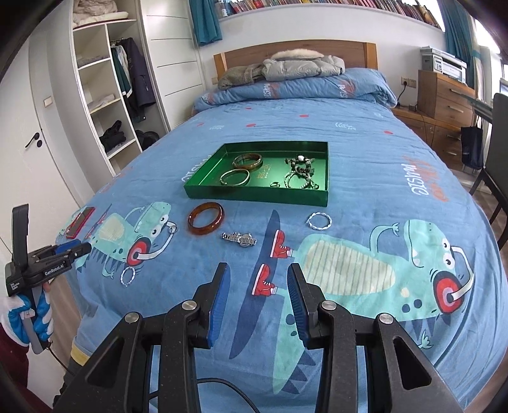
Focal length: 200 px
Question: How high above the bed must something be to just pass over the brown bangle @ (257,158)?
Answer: 16 mm

